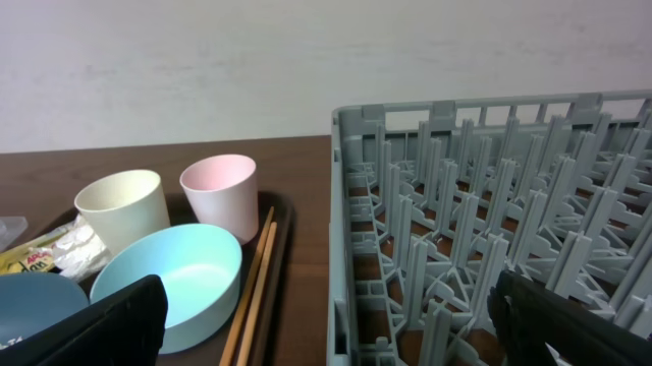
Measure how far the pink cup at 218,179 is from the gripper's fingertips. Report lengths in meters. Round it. The straight-line distance between the gripper tips and the pink cup at 218,179 is 0.31 m.
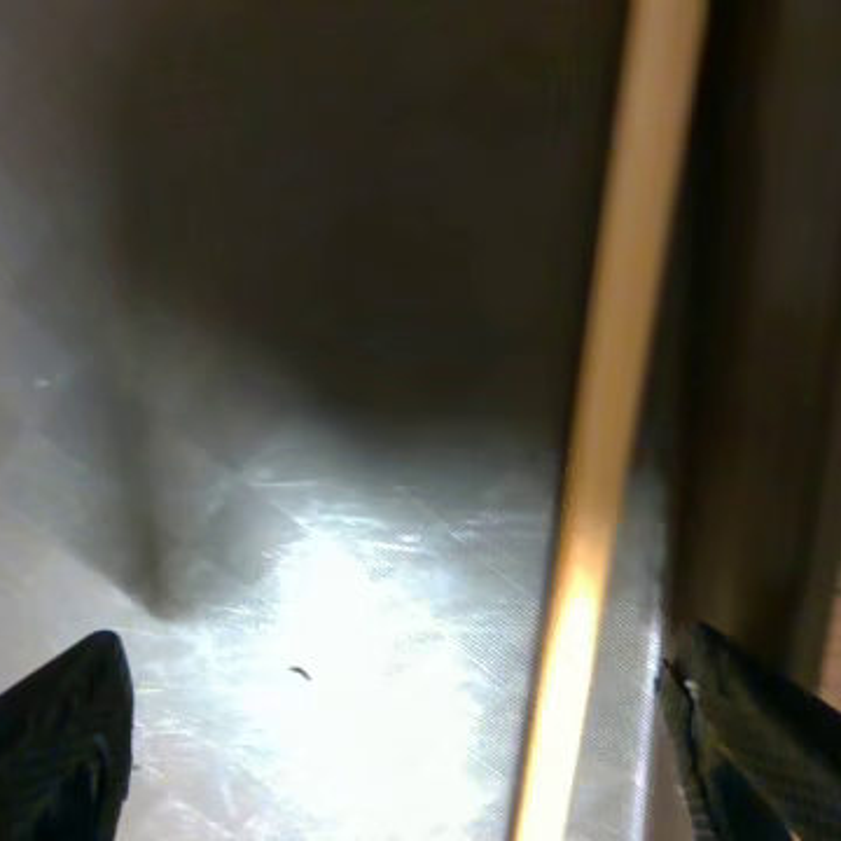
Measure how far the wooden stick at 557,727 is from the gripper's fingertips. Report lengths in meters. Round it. The straight-line distance between the gripper tips and the wooden stick at 557,727 is 0.03 m.
